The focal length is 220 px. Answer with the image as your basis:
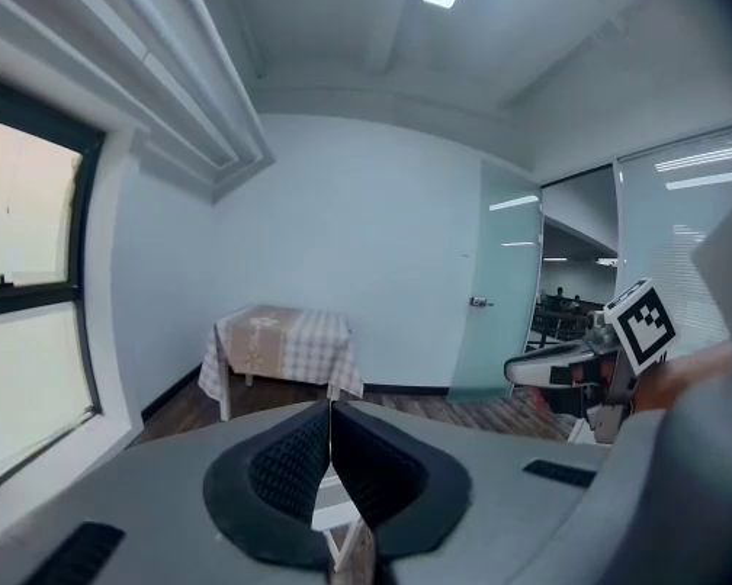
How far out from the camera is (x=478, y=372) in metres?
2.081

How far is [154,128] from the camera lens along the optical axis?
726mm

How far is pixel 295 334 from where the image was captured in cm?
115.0

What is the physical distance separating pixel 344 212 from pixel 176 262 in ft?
4.503

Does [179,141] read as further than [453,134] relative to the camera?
No

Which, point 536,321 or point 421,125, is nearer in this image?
point 421,125

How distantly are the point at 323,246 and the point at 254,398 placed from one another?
1394mm

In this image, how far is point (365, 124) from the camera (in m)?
1.737

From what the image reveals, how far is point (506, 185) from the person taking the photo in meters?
2.019

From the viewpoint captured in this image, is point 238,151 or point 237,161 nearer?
point 238,151

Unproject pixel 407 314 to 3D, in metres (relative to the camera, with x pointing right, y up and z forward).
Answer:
(0.375, -0.195, 1.984)

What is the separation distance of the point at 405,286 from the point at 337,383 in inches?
42.12

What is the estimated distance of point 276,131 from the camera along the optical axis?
5.261 feet

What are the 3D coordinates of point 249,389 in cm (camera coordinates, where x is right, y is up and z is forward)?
(-97.6, -84.1, 160.8)

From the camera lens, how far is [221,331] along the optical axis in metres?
1.080

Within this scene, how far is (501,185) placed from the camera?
6.598ft

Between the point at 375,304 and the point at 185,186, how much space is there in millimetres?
1777

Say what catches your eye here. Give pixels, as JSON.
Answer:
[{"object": "chair", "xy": [334, 511]}]
